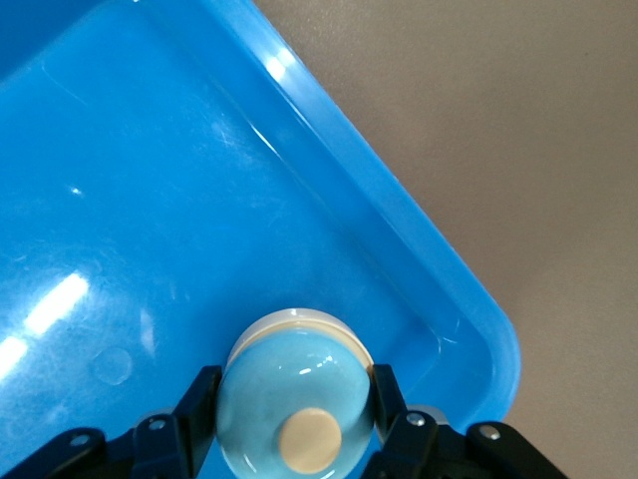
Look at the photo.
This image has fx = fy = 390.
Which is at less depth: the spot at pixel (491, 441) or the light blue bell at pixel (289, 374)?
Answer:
The spot at pixel (491, 441) sits closer.
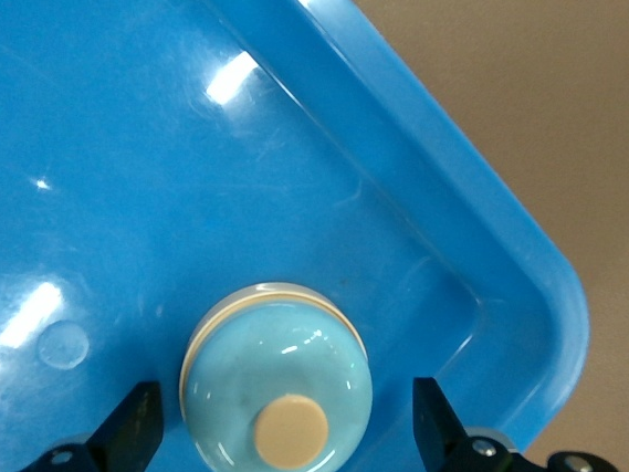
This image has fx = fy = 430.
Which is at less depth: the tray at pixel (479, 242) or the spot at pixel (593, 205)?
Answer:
The tray at pixel (479, 242) sits closer.
